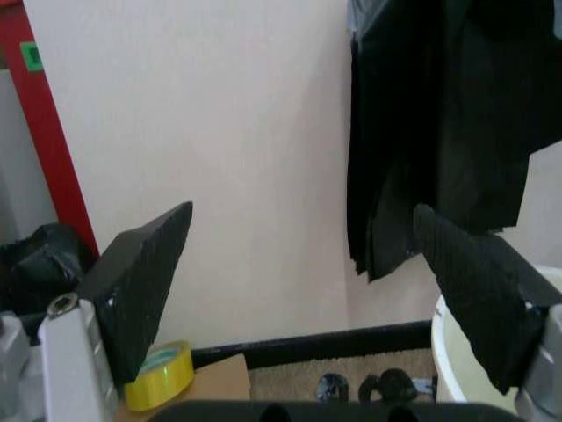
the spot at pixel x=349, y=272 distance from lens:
56 cm.
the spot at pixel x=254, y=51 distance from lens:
43 cm.
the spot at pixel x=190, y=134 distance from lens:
46 cm.
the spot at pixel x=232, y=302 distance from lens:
56 cm.
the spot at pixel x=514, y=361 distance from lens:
8 cm.
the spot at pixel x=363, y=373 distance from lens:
58 cm.
